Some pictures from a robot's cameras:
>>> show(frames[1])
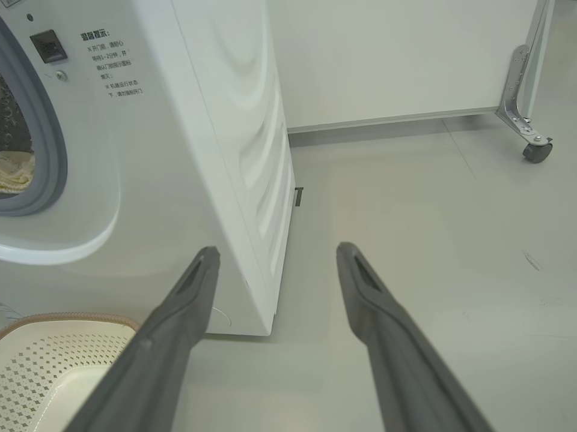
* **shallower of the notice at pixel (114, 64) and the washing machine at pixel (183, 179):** The notice
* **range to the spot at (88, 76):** 21.0 cm
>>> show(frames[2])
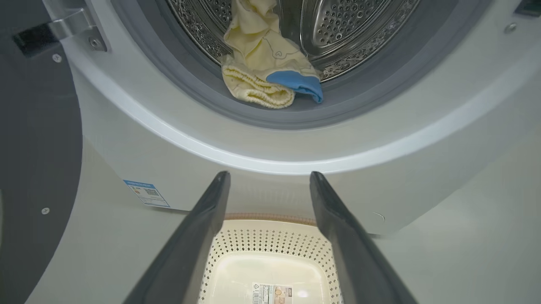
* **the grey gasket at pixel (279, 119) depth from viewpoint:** 26.6 cm
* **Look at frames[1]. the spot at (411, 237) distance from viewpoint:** 60.9 cm
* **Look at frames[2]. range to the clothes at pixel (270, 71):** 28.6 cm
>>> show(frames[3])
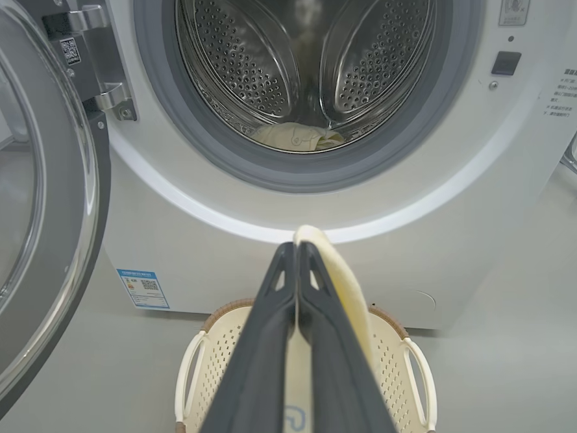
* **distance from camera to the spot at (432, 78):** 31.4 cm
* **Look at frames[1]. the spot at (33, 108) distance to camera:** 25.3 cm
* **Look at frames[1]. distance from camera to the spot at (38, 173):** 30.7 cm
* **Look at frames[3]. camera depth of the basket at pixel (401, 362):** 42.6 cm
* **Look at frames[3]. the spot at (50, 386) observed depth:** 49.9 cm
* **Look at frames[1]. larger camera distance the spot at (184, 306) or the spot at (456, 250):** The spot at (456, 250)
